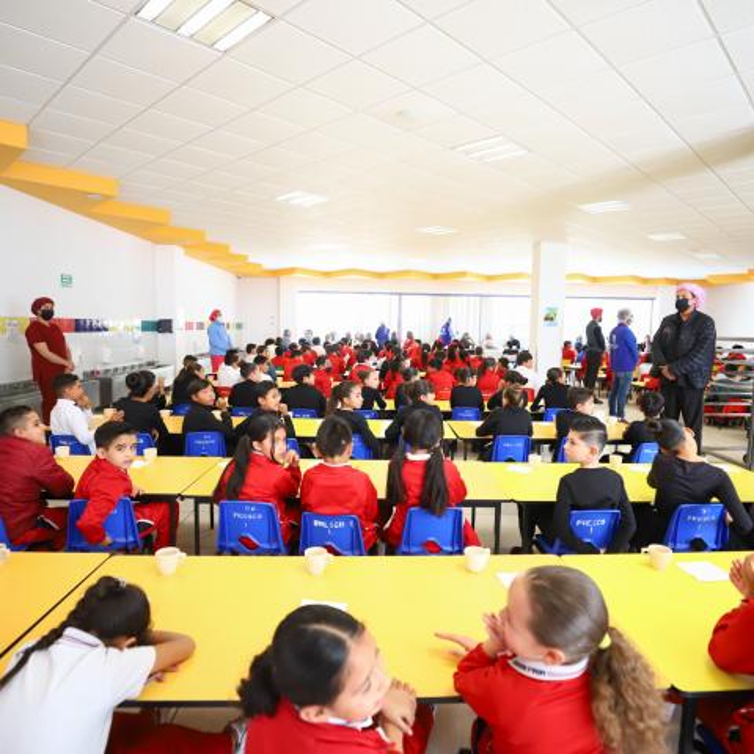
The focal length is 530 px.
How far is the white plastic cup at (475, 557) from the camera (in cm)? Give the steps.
Endpoints: (463, 555), (490, 555)
Real size: about 9.2 cm
Apparent size = 490 - 463 = 27 px
Distance = focal length * real size / apparent size = 530 * 9.2 / 27 = 180.6 cm
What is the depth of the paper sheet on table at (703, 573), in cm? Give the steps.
Endpoints: (677, 563), (728, 579)
Real size: about 18.4 cm
Apparent size = sqrt((728 - 677)^2 + (579 - 563)^2) = 53 px
Distance = focal length * real size / apparent size = 530 * 18.4 / 53 = 184.0 cm
